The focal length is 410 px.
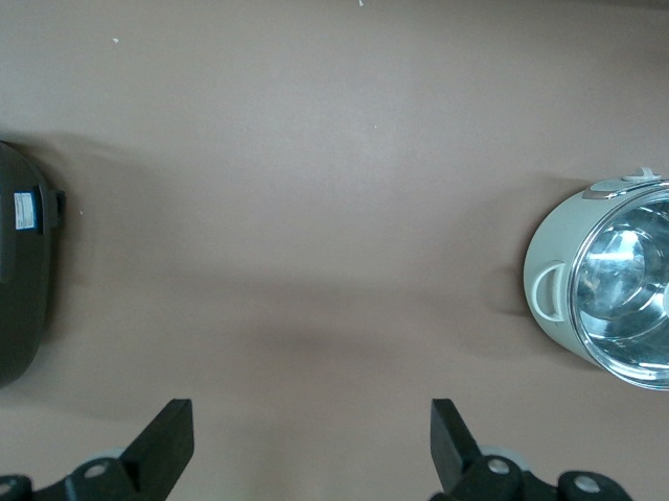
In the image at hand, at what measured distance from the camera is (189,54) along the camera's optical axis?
545 millimetres

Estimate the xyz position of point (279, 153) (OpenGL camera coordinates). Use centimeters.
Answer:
(-8.1, 14.2, -56.8)

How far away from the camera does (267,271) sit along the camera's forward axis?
59.4cm

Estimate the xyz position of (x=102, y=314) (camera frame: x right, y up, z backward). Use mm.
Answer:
(-355, -90, -608)

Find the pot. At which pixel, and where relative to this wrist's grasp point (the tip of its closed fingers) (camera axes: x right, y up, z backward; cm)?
(550, 260), offset (27.6, 5.6, -33.9)

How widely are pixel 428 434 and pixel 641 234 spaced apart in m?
0.42

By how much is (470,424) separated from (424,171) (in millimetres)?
401

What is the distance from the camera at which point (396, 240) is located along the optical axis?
588 millimetres

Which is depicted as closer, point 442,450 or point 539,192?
point 442,450

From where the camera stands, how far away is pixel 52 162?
56.9 cm

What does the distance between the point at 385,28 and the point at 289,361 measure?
1.618 feet

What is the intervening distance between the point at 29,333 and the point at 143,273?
6.10 inches

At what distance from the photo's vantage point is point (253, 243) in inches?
23.15

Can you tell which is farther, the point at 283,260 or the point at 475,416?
the point at 475,416

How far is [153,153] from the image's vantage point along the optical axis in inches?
22.34

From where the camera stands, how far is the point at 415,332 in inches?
24.07

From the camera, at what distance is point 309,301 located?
0.60 m

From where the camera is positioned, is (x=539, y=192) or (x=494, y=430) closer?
(x=539, y=192)
